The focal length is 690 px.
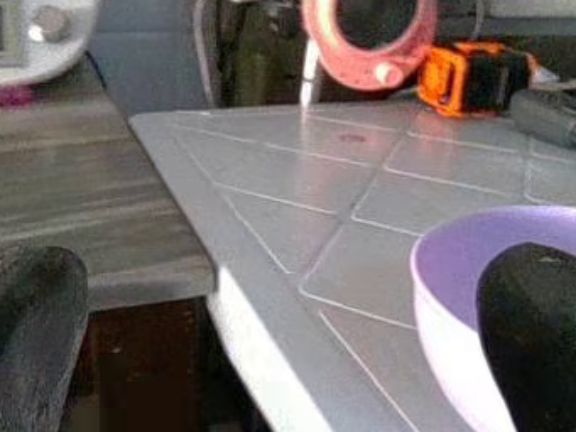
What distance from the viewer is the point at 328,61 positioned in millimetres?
672

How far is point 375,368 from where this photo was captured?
0.937 ft

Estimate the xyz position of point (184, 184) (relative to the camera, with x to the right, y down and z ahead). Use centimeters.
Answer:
(-7.2, -2.1, 47.3)

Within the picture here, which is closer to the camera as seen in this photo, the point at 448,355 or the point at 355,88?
the point at 448,355

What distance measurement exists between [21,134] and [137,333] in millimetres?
265

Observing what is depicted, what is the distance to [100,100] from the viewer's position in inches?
25.63

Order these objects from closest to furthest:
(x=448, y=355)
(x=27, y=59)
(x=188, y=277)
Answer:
(x=448, y=355) < (x=188, y=277) < (x=27, y=59)

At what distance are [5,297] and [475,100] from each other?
0.640 meters

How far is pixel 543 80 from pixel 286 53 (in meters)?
0.265

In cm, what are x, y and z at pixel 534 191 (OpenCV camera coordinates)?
(17.5, -1.7, 50.3)

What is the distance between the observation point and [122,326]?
35.7cm

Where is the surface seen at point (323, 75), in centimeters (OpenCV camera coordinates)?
(3.4, -14.1, 69.9)

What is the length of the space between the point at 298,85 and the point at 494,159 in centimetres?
25.7

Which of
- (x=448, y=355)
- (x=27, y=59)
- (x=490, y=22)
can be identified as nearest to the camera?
(x=448, y=355)

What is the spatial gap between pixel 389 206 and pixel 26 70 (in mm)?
377

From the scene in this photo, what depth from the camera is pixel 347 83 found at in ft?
2.260

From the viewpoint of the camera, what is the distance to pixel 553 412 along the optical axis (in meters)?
0.080

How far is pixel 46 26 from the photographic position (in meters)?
0.639

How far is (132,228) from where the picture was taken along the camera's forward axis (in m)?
0.396

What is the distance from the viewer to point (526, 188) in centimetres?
50.6

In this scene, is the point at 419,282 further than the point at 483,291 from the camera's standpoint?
Yes

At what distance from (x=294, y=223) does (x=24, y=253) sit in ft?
1.091
